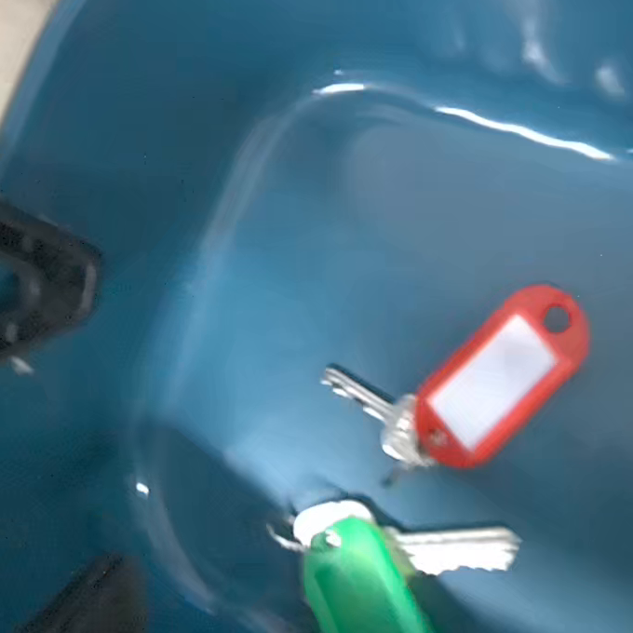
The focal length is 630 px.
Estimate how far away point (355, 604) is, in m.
0.153
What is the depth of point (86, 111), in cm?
13.9
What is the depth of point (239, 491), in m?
0.167
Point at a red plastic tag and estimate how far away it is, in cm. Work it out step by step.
Pixel: (523, 353)
Opposite edges: (425, 452), (575, 302)
Apparent size = sqrt((575 - 425)**2 + (452 - 302)**2) = 212 px
Physical size ~ 5.2 cm
Distance = focal length * physical size / apparent size = 630 * 5.2 / 212 = 15.5 cm
